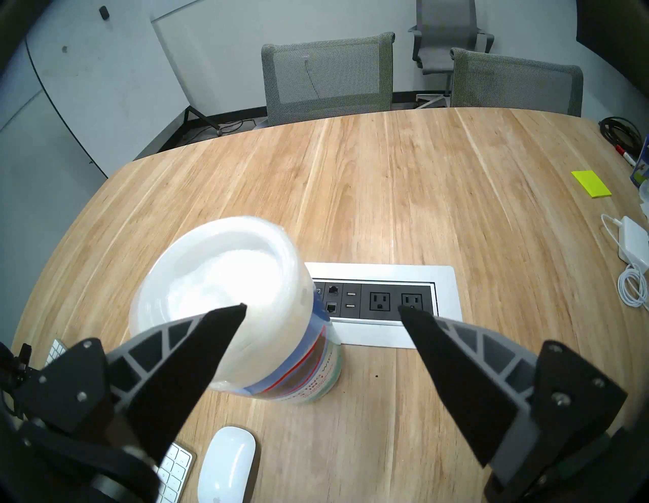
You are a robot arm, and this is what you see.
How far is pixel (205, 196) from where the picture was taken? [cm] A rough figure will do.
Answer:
56
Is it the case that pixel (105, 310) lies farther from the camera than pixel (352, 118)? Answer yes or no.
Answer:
no
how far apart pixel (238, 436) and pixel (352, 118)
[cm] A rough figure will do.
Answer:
72
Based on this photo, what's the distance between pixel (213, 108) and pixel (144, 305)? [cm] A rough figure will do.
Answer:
287
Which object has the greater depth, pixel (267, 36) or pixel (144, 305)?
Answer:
pixel (267, 36)
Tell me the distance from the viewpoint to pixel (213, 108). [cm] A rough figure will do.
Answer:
239
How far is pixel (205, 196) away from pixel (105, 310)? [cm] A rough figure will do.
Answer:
32
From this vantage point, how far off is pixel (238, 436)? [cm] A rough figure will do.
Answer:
25
